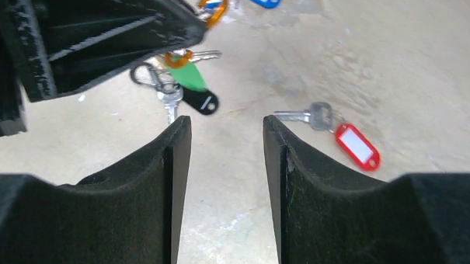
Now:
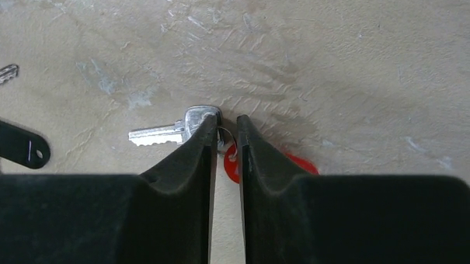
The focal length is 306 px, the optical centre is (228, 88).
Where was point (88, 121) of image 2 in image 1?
[251, 96]
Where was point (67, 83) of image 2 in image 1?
[248, 71]
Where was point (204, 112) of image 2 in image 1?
[324, 110]
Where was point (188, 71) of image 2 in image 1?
[322, 86]
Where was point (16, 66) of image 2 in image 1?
[220, 52]
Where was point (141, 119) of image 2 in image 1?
[285, 104]
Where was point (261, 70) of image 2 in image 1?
[361, 97]
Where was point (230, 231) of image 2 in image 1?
hidden
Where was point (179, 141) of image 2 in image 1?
[304, 122]
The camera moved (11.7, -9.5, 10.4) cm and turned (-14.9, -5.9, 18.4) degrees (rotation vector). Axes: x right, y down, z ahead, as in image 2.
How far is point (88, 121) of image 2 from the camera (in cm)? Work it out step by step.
In image 1: (251, 96)
Lens distortion: small
With the camera's turn undone = (251, 96) rotated by (14.9, 5.9, -18.4) degrees = (272, 3)
Shift in x = 272 - 88 = 184 px
Pixels from centre = 272 - 228 = 44 px
Depth = (focal length · move right - pixels from centre · move ahead) / shift = (306 · 11.7 - 44 · 10.4) / 184 = (3580.2 - 457.6) / 184 = 3122.6 / 184 = 17.0 cm
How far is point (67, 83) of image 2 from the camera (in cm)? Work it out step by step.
In image 1: (248, 71)
Lens distortion: small
With the camera's turn undone = (248, 71) rotated by (14.9, 5.9, -18.4) degrees = (261, -22)
Shift in x = 261 - 67 = 194 px
Pixels from centre = 261 - 228 = 33 px
Depth = (focal length · move right - pixels from centre · move ahead) / shift = (306 · 11.7 - 33 · 10.4) / 194 = (3580.2 - 343.2) / 194 = 3237 / 194 = 16.7 cm
